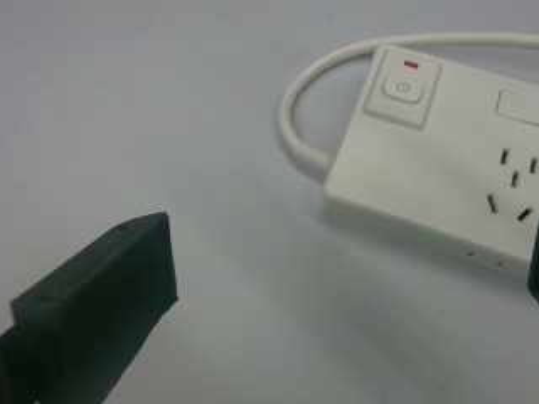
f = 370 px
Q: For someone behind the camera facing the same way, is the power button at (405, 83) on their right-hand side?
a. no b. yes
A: b.
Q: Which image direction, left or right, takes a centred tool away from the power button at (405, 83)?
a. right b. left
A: b.
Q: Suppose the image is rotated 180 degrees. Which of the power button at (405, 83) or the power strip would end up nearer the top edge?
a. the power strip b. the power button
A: a.
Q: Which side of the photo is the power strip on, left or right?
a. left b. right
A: b.
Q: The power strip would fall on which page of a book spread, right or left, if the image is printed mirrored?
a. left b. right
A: a.
